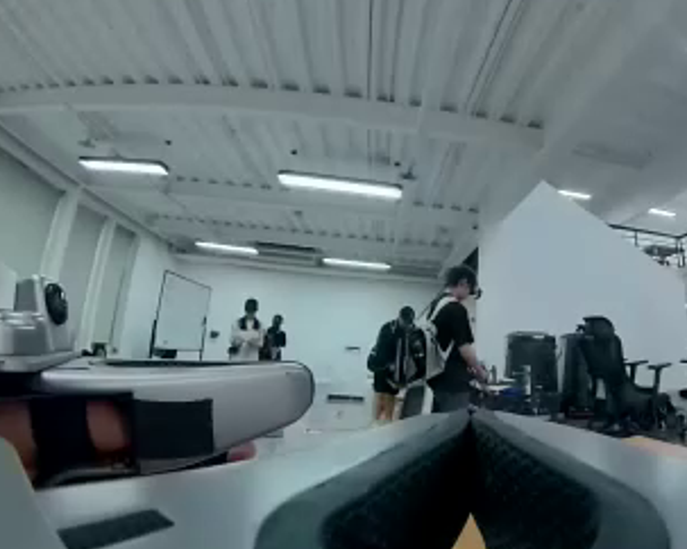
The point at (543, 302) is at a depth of 3.77m.
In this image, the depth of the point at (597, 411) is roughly 2.10m.
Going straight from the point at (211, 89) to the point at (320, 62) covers 0.99m.
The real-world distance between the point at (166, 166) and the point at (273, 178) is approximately 1.20m.
